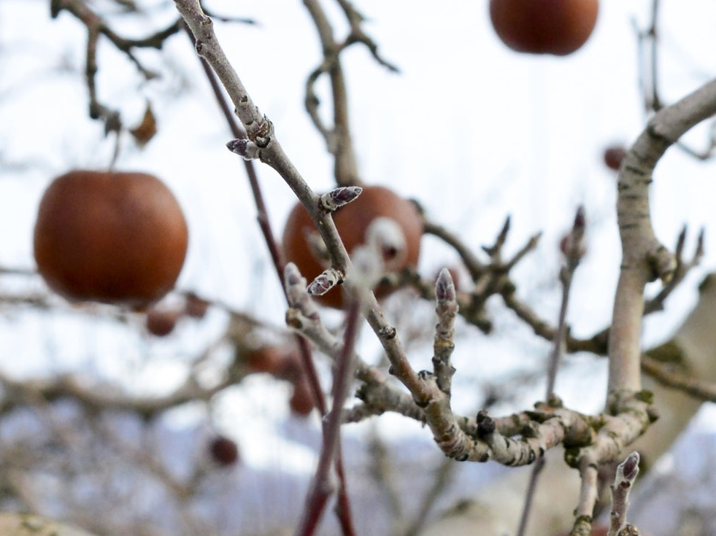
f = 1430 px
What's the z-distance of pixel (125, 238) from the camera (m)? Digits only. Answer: 0.679
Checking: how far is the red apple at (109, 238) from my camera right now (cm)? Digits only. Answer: 67.6
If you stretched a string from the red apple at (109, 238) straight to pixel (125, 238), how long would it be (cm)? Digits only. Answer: 0.7
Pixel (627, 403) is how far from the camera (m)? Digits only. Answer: 0.504
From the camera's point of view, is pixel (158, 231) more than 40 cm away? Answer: yes
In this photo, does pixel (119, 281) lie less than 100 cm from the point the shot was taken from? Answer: yes
